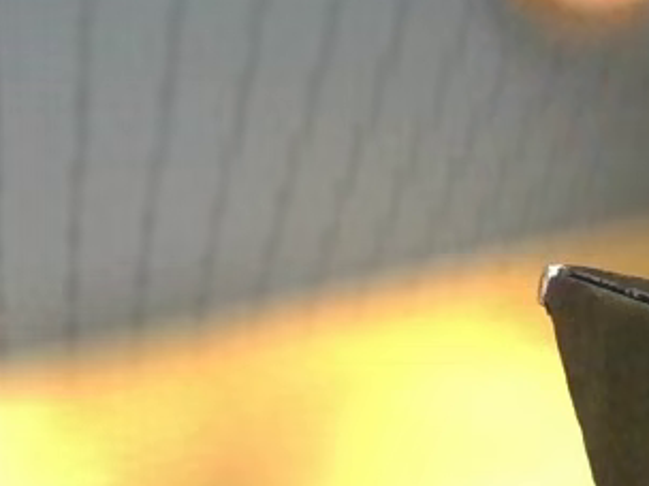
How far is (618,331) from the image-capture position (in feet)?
0.321

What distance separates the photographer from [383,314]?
0.340 meters

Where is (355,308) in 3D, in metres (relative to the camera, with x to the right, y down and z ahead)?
(0.011, 0.026, 0.338)

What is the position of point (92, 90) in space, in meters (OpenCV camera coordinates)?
(-0.089, -0.059, 0.313)

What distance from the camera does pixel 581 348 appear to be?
10.6 centimetres

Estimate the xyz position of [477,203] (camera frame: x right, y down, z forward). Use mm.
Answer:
(64, -17, 375)

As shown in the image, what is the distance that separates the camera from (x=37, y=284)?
29.8 centimetres

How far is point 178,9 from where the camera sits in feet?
0.997

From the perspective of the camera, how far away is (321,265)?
343mm

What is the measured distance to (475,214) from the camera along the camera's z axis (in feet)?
1.231

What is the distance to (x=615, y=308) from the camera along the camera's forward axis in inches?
3.87

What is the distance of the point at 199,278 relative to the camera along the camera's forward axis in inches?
12.68
